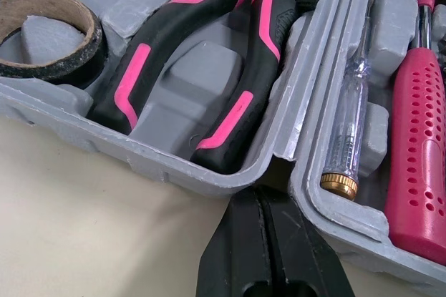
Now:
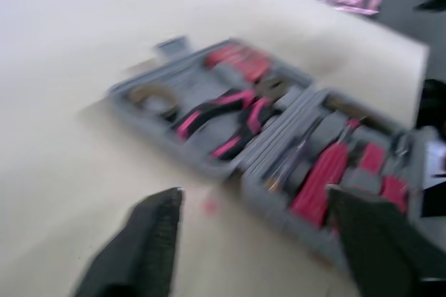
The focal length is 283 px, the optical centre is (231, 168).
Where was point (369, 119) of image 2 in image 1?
out of view
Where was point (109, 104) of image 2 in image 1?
out of view
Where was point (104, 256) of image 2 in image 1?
on the gripper
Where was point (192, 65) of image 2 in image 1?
out of view
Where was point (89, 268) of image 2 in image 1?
on the gripper
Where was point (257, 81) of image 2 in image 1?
out of view
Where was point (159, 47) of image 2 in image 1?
out of view
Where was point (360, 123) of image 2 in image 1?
out of view
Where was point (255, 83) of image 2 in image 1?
out of view
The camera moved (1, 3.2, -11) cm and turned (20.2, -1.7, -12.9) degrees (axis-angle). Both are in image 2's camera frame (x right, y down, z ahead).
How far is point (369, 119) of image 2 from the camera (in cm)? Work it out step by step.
In image 1: out of view, so can't triangulate
Estimated depth ≈ 28.9 cm
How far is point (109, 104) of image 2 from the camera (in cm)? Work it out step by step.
In image 1: out of view, so can't triangulate
Estimated depth ≈ 21.3 cm
